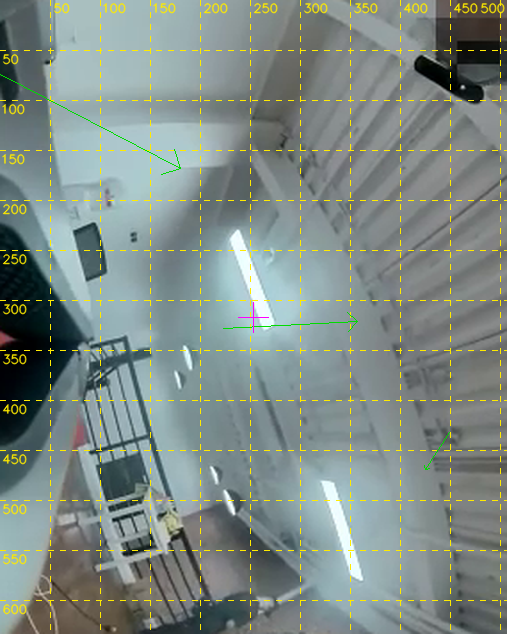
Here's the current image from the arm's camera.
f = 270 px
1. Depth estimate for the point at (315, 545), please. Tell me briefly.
3.36 m or so.
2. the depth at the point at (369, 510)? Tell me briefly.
About 2.53 m.
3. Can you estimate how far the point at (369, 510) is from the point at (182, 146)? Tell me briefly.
I get 4.41 m.
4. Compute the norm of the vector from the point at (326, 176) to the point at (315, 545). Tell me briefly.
I get 4.97 m.
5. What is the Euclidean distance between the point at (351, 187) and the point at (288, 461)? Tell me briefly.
Around 3.62 m, point to point.
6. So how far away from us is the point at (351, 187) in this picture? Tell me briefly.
Somewhere near 2.19 m.
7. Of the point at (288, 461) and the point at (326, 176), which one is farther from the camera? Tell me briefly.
The point at (288, 461) is the farther one.
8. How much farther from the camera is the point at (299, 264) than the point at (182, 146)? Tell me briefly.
I'd say 0.60 m.
